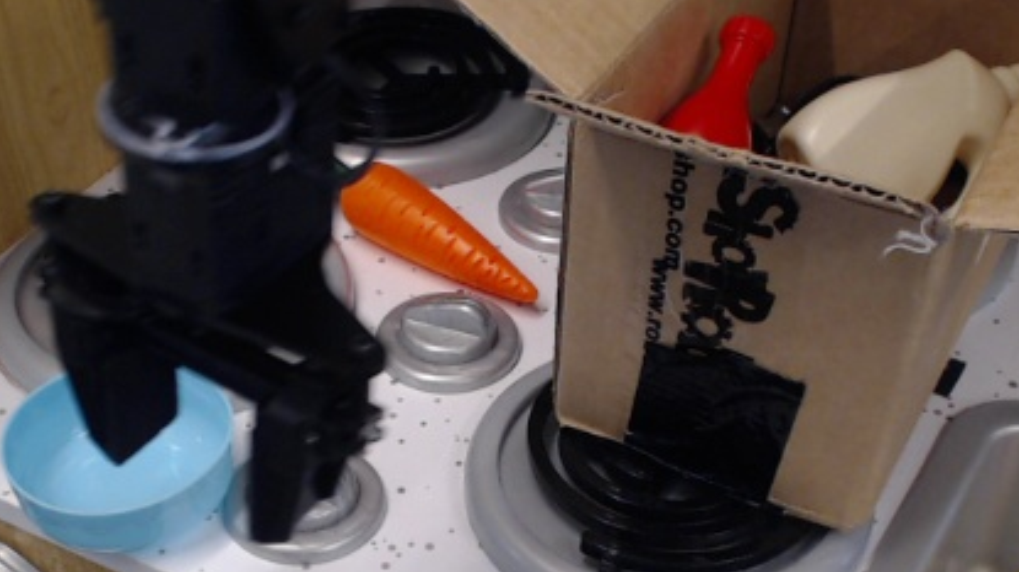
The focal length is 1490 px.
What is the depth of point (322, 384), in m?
0.344
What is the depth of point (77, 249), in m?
0.369
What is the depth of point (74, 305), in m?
0.364
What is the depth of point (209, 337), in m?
0.362
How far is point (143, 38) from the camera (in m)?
0.299
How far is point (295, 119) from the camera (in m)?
0.329
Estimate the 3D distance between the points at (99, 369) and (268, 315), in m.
0.061
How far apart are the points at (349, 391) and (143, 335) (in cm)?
6.3
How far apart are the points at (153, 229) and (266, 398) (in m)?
0.046
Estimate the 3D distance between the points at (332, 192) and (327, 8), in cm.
5.5
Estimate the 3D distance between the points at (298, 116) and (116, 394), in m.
0.100
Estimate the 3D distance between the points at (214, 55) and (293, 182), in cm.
4.9
